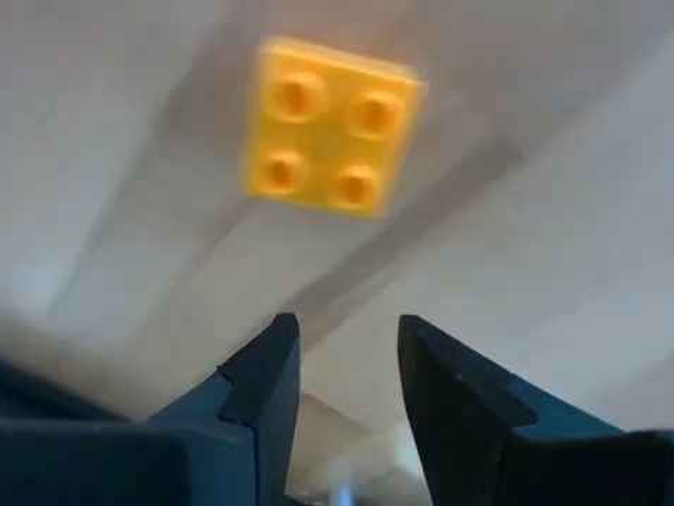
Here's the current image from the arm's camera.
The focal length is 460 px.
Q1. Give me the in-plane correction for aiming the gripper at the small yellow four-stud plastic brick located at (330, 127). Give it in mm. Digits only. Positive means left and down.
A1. [6, -49]

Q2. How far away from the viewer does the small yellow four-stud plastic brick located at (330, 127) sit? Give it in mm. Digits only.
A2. 93

